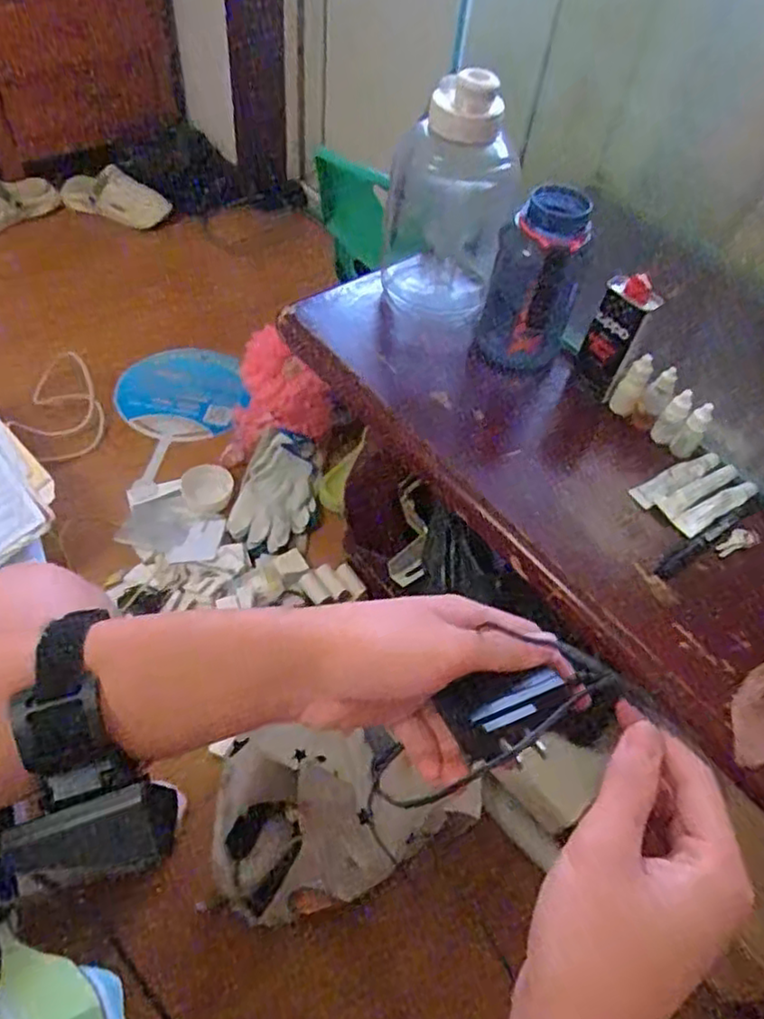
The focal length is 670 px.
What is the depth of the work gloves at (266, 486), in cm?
118.5
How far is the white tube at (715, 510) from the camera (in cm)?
61.0
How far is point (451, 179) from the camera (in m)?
0.652
